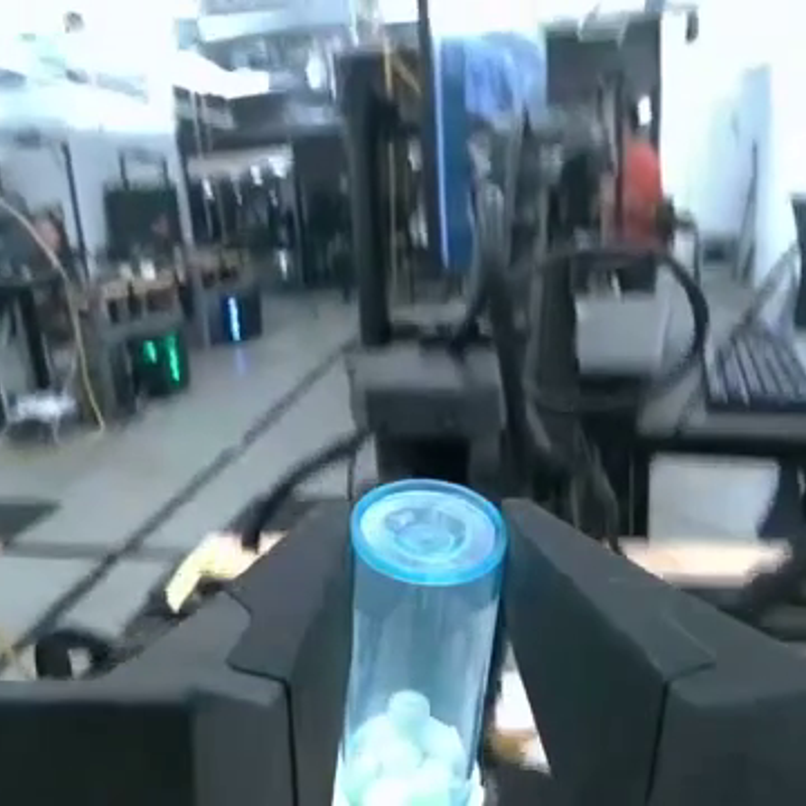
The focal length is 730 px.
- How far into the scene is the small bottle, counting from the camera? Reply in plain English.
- The camera is 9.7 centimeters from the small bottle.
